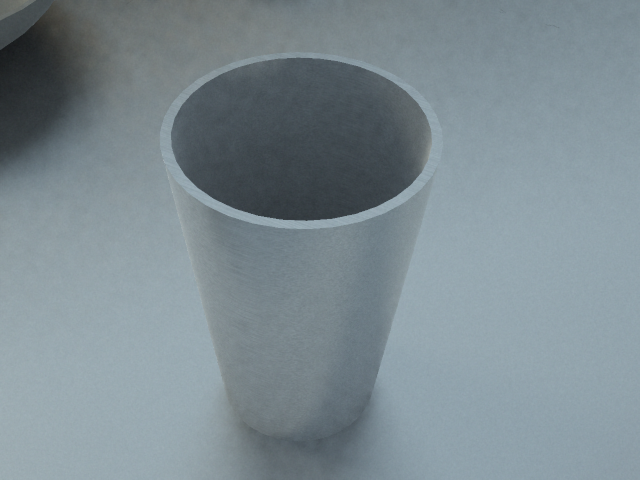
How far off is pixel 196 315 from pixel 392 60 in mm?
197

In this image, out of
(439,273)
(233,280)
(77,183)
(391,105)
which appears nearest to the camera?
(233,280)

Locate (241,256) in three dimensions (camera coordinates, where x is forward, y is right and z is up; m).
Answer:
(0.236, -0.020, -0.004)

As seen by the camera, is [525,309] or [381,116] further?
[525,309]

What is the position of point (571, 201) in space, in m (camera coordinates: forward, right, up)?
(0.400, 0.112, 0.017)

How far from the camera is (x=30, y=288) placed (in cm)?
35.6

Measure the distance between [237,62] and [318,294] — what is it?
78mm

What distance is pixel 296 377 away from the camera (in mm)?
277

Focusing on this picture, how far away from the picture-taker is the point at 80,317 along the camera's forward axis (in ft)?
1.137

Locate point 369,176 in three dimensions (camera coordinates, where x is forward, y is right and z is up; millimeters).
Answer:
(292, 16, 21)

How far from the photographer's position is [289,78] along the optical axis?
0.279 meters

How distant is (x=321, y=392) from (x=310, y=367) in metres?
0.017

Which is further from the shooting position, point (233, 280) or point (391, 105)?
point (391, 105)

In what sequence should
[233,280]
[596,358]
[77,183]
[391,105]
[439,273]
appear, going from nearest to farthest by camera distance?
[233,280] → [391,105] → [596,358] → [439,273] → [77,183]

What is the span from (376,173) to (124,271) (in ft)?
0.418

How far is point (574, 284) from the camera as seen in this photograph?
36.5 cm

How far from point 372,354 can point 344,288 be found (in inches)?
1.91

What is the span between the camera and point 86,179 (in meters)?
0.403

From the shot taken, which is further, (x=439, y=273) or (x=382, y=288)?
(x=439, y=273)

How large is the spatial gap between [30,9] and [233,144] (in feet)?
0.641

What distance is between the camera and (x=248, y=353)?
0.273 m

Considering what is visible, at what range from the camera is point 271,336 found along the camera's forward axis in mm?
261

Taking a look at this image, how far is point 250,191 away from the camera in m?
0.300
